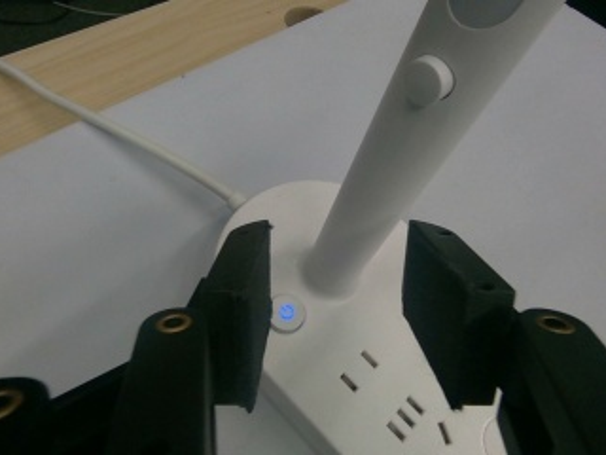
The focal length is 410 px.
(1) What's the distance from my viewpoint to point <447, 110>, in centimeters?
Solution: 8.8 centimeters.
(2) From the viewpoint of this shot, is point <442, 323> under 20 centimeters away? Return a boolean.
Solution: True
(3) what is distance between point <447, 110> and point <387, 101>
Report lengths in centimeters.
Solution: 1.5 centimeters.
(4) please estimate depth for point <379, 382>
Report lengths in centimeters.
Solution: 16.3 centimeters.
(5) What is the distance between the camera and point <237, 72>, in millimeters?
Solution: 274 millimeters.
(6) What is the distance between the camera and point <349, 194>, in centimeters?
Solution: 12.6 centimeters.
